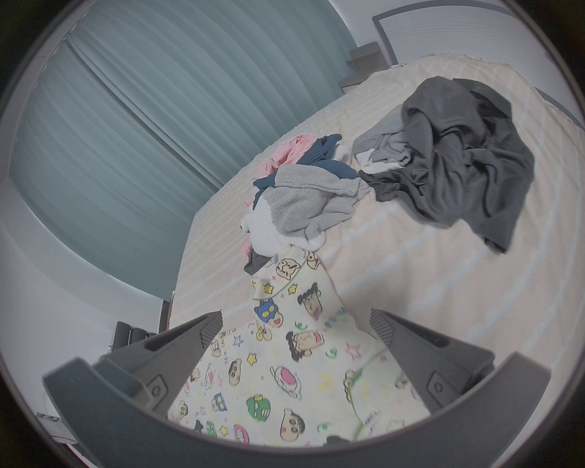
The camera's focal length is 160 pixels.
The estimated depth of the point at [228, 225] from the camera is 60.3 centimetres.
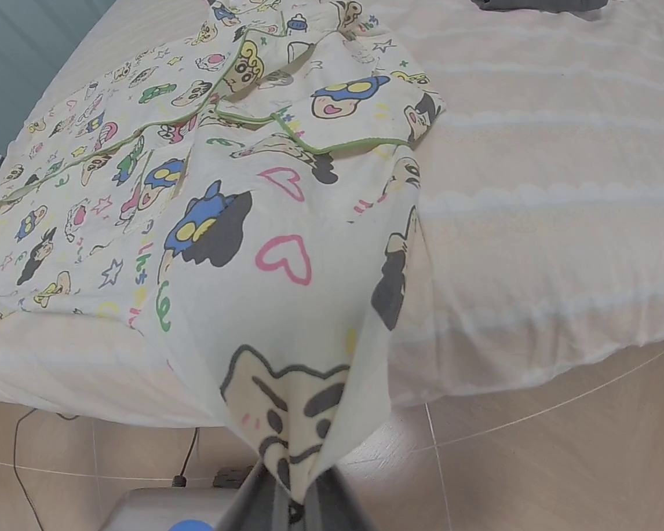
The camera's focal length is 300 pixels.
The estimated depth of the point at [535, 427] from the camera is 46.0 centimetres.
